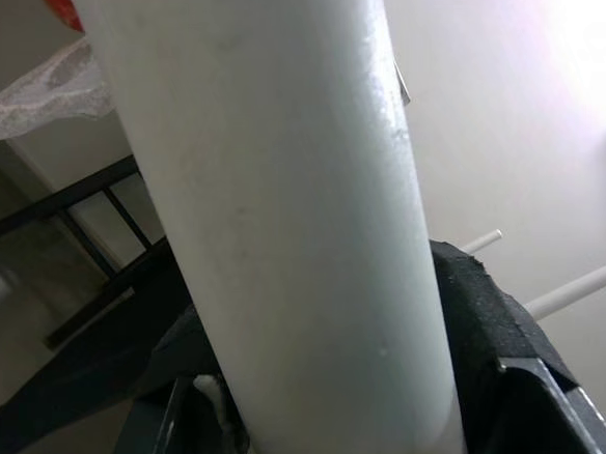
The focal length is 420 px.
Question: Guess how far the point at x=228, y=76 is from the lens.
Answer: 4.8 centimeters

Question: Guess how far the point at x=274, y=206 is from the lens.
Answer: 5.1 centimeters

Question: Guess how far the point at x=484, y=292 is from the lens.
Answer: 6.9 centimeters

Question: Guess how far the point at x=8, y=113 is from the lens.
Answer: 46.0 centimeters

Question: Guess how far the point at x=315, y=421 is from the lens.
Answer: 5.7 centimeters

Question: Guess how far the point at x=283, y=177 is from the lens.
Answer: 5.0 centimeters

